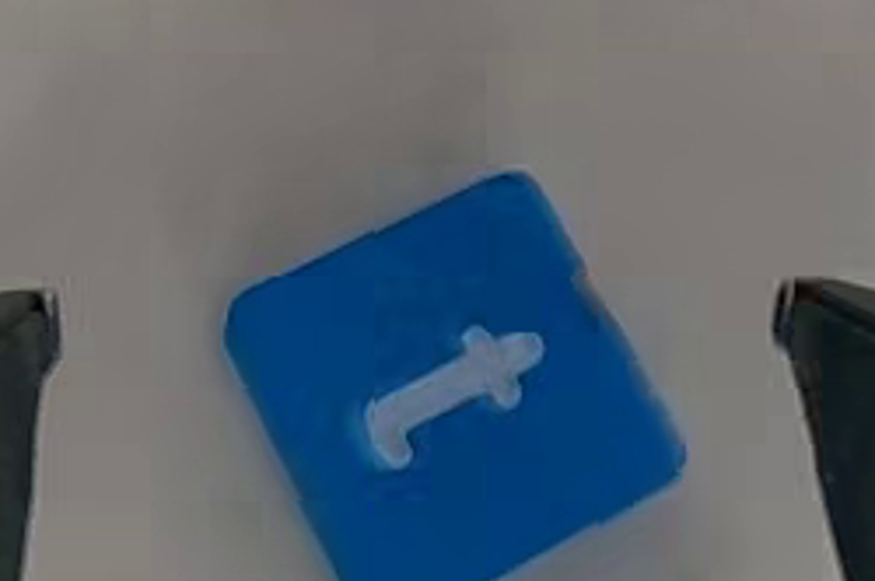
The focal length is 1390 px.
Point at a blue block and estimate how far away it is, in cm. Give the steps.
Pixel: (456, 404)
Edge pixels: (372, 235), (532, 554)
Size in the image = √((532 - 372)² + (554 - 235)²) = 357 px
Actual size ≈ 3.1 cm
Depth = focal length × actual size / size in the image = 1390 × 3.1 / 357 = 12.1 cm
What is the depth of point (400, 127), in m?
0.142
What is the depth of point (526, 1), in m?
0.147
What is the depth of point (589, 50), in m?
0.145
